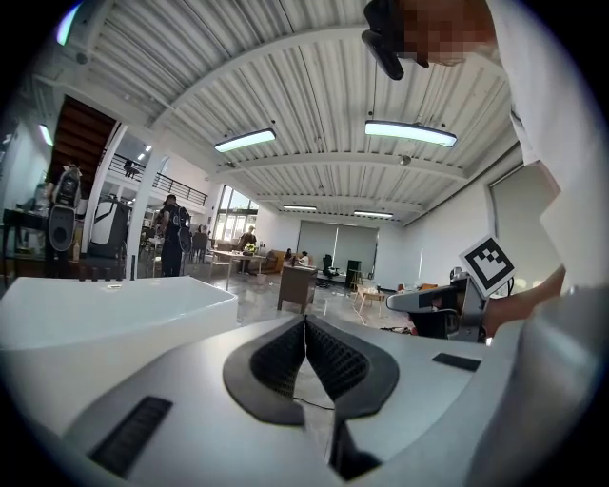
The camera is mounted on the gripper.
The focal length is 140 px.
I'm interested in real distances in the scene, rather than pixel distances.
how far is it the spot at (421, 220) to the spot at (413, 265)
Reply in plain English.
The distance is about 1.50 m.

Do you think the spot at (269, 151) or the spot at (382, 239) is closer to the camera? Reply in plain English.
The spot at (269, 151) is closer to the camera.

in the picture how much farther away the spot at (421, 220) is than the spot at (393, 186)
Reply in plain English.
Around 0.80 m deeper.

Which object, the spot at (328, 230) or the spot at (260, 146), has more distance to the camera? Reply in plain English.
That's the spot at (328, 230).

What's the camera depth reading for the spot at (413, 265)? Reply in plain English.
About 3.99 m.

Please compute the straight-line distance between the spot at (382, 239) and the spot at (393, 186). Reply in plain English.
About 2.12 m.

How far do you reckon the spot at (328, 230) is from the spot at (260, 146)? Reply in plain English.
Around 3.39 m.

